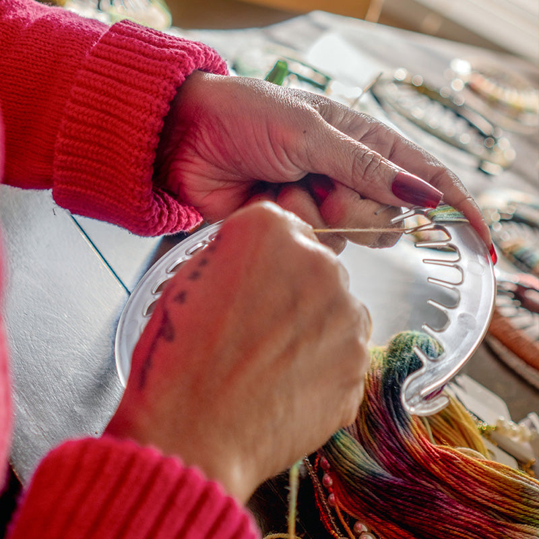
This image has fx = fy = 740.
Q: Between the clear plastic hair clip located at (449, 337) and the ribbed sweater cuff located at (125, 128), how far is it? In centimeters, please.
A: 16.6 centimeters
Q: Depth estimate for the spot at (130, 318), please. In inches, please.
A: 12.4 inches
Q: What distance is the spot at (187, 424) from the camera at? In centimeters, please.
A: 23.9 centimeters
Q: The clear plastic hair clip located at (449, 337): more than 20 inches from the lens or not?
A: no
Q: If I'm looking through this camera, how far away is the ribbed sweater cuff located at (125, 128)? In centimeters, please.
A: 32.2 centimeters
